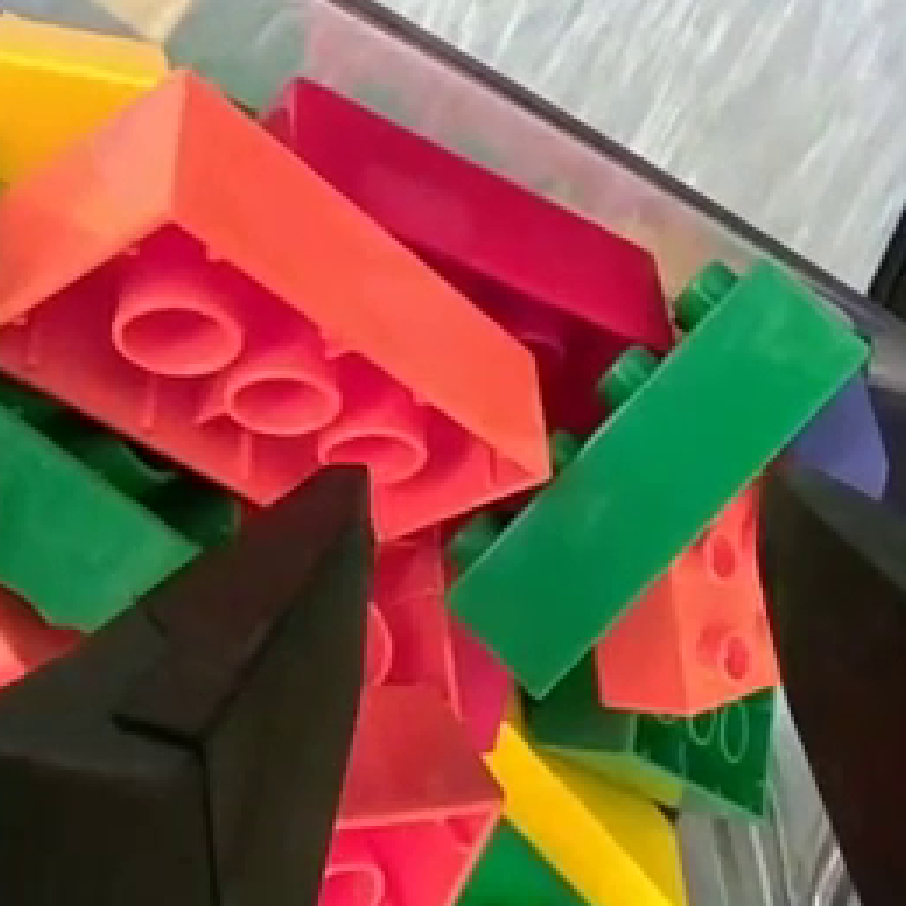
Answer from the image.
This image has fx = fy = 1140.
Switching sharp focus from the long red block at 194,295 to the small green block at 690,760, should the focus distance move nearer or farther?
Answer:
farther
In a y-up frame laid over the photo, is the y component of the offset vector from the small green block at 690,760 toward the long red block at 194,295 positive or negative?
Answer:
positive
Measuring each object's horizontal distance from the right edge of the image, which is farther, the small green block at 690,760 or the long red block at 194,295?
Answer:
the long red block
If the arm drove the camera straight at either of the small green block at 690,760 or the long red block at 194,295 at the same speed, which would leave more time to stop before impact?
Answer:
the small green block
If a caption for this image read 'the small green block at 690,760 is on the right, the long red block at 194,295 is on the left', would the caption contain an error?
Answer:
no
